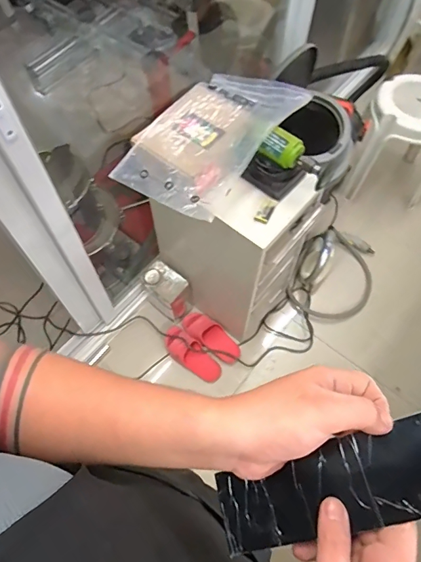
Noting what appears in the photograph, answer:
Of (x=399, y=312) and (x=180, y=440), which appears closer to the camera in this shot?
(x=180, y=440)

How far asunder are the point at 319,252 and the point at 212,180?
0.747 m

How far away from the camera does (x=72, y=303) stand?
1.397 m

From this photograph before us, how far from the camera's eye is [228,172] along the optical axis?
92.6 centimetres

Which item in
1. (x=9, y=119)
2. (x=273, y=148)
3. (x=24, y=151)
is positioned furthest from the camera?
(x=273, y=148)

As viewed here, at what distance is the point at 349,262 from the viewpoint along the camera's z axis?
1.731 m

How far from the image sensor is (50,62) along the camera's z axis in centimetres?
110.6

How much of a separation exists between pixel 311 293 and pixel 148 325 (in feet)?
2.212

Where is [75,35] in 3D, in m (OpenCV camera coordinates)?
(-0.368, -0.667, 1.113)

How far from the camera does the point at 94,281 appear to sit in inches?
52.89

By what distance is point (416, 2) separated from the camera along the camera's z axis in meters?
2.138

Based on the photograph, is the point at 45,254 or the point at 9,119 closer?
the point at 9,119

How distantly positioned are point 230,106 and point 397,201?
120.6 centimetres

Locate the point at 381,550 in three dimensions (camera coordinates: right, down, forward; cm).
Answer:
(12.7, 20.0, 30.4)

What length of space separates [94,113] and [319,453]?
99.6 centimetres

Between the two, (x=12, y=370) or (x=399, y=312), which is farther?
(x=399, y=312)

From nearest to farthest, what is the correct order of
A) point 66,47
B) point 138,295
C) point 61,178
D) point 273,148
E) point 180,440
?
point 180,440, point 273,148, point 66,47, point 61,178, point 138,295

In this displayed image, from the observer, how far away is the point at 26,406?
33.3 cm

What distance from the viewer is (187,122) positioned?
41.25 inches

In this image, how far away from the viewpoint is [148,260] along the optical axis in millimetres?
1695

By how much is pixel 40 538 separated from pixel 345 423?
0.698ft

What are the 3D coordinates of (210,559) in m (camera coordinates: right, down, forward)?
(0.000, 0.231, 0.341)

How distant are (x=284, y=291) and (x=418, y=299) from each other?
0.557 meters
